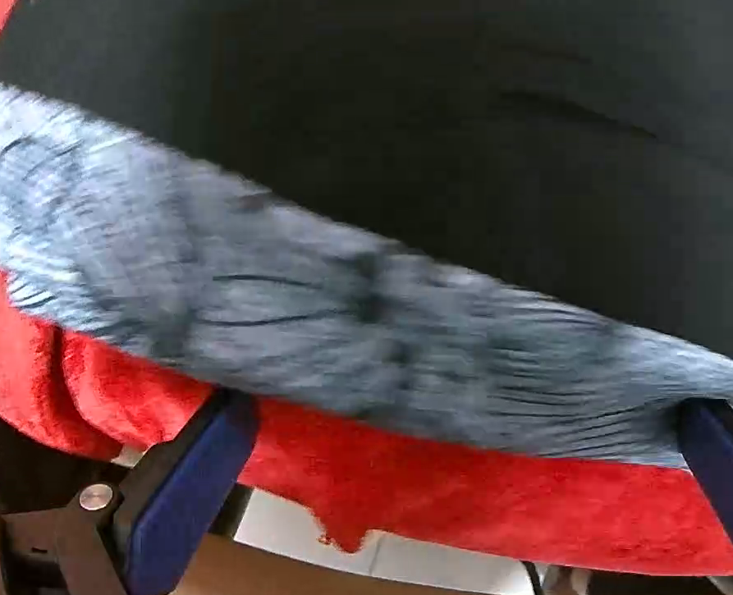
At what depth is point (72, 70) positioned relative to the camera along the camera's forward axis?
9.8 centimetres

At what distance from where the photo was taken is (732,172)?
0.318ft

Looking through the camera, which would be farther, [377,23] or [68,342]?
[68,342]

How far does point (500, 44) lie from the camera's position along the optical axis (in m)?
0.097

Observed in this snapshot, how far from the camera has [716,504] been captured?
78 mm

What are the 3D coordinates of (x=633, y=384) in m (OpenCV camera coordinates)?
(0.056, 0.020, 0.097)

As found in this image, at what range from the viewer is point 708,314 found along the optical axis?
99 millimetres

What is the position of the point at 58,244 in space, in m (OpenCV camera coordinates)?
(-0.072, -0.010, 0.102)

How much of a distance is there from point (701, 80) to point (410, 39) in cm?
7.3

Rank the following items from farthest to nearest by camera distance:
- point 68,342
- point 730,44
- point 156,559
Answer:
point 68,342, point 730,44, point 156,559

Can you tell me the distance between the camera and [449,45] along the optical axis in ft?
0.318

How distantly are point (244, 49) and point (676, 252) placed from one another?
0.349ft

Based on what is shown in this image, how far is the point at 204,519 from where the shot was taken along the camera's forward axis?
0.090 metres

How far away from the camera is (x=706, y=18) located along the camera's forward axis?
0.311 ft

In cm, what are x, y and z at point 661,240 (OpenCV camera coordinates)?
(6.5, -1.2, 9.8)

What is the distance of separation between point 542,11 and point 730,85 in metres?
0.054

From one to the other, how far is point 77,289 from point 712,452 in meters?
0.142

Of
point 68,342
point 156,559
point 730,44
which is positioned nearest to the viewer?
point 156,559

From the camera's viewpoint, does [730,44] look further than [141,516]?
Yes

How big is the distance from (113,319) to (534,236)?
0.095 metres

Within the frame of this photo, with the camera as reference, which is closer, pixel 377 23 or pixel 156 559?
pixel 156 559

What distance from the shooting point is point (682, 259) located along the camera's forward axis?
0.098 meters

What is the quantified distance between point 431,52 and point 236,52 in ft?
0.138
